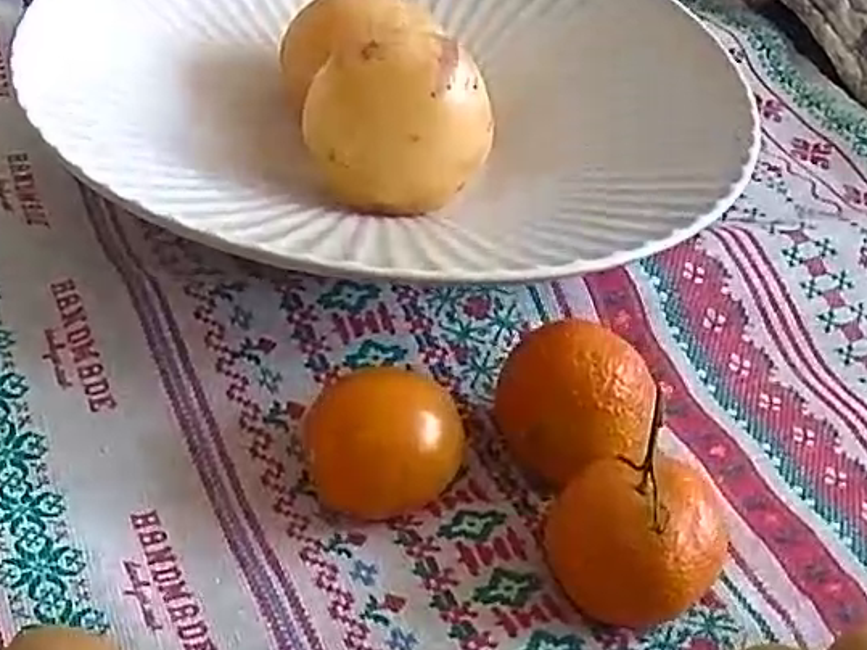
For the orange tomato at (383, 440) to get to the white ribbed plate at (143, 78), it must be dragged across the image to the left.
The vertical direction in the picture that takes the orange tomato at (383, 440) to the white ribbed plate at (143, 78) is up.
